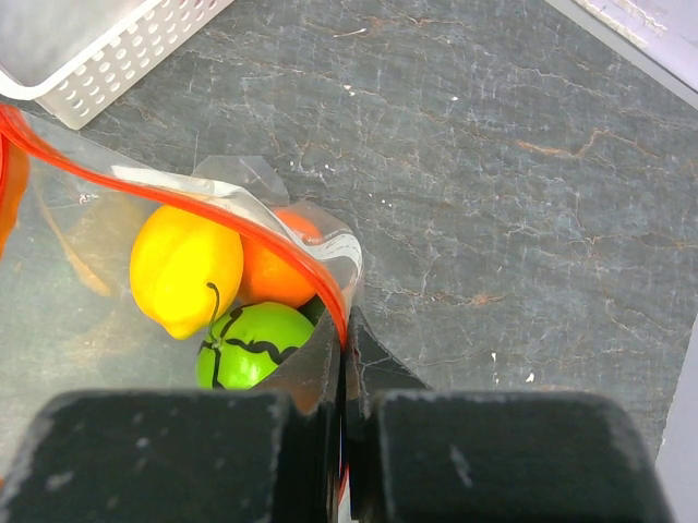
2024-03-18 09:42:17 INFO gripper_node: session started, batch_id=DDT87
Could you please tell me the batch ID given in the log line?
The batch ID in the log line is DDT87.
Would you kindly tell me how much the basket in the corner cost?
I'm sorry, but the price of the basket can't be told from the photo.
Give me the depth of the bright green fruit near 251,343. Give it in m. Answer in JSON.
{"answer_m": 0.246}
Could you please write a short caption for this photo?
A gripper at the edge of a clear bag with fruit-like items inside.
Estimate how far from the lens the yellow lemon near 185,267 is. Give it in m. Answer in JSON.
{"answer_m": 0.238}
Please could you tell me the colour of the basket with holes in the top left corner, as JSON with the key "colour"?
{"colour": "white"}
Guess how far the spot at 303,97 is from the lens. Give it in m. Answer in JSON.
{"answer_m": 0.380}
